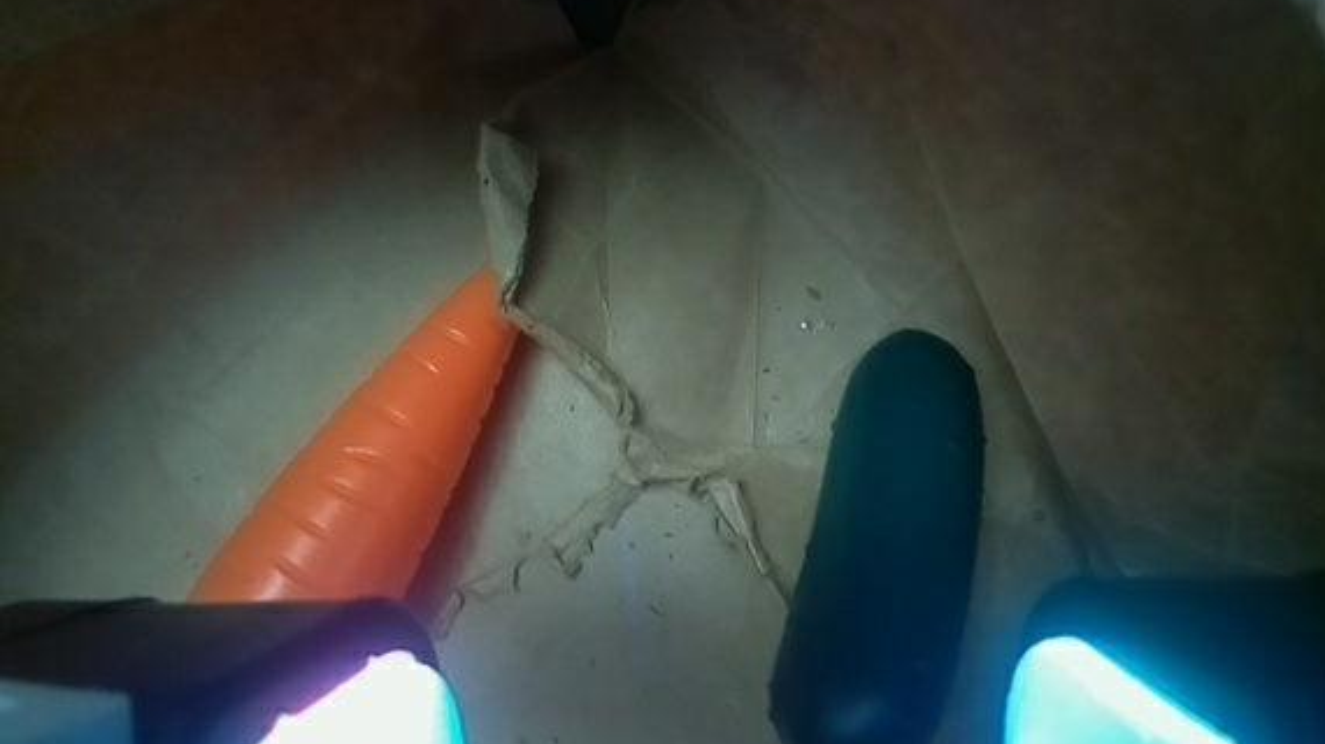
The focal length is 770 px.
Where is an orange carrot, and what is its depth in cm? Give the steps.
Position in the image: (342, 524)
Edges: (326, 424), (441, 511)
Size in pixels = sqrt((441 - 326)**2 + (511 - 424)**2) = 144 px
True size ~ 2.2 cm
Distance from the camera = focal length * true size / size in pixels = 770 * 2.2 / 144 = 11.8 cm
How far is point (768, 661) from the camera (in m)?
0.127
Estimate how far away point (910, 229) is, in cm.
13.1
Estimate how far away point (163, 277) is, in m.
0.124
